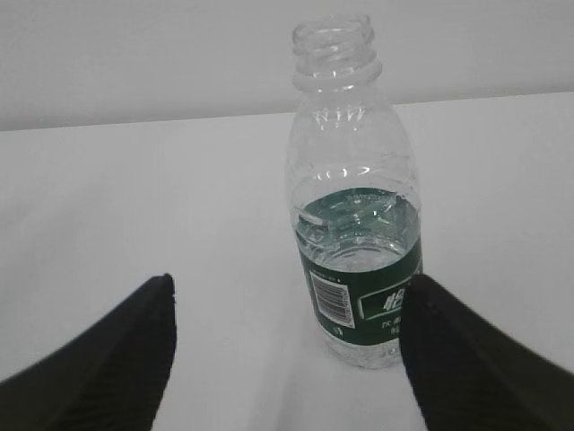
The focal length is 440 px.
Question: Could you estimate how far pixel column 215, row 413 is from the camera? Roughly is fine. Say it as you would aloud.
Answer: Two hundred twenty millimetres.

Question: Pixel column 56, row 255 from pixel column 91, row 245, distance? Roughly is fine. Say it as you would aloud.
Answer: Twenty-eight millimetres.

Question: Where in the image can you see a bottle?
Answer: column 353, row 180

